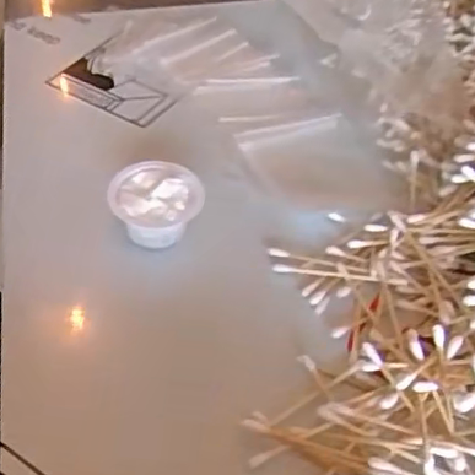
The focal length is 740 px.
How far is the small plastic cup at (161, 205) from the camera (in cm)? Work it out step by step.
Edge pixels: (106, 200), (204, 200)
Physical span ≈ 5.8 cm
Span in pixels = 204 − 106 = 98 px
Depth = focal length × physical span / span in pixels = 740 × 5.8 / 98 = 43.8 cm
